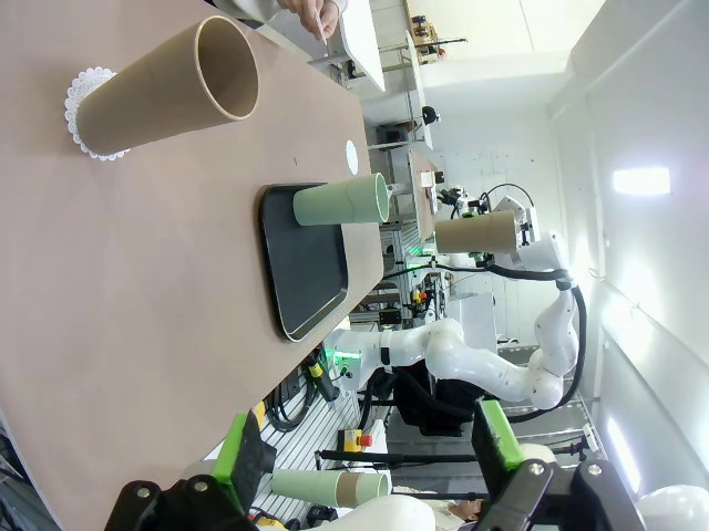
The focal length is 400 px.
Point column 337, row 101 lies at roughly 39.3 in from the camera.
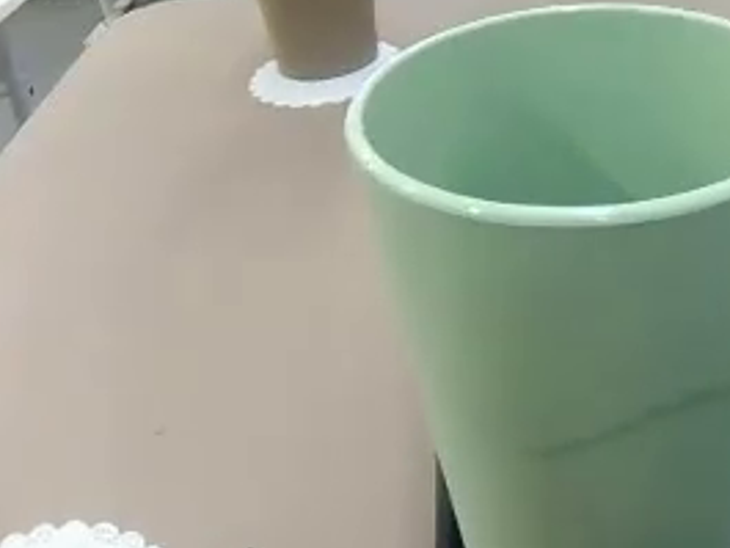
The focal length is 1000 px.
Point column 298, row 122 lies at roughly 21.8 in from the camera.
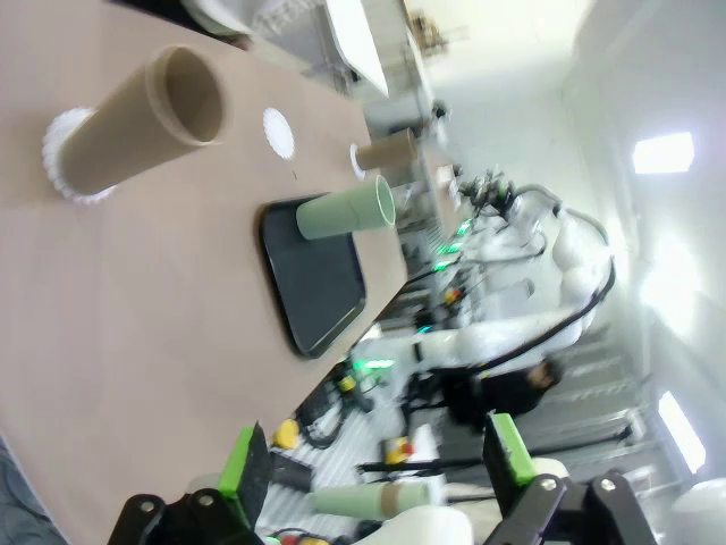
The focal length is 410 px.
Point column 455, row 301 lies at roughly 107.3 in from the camera.
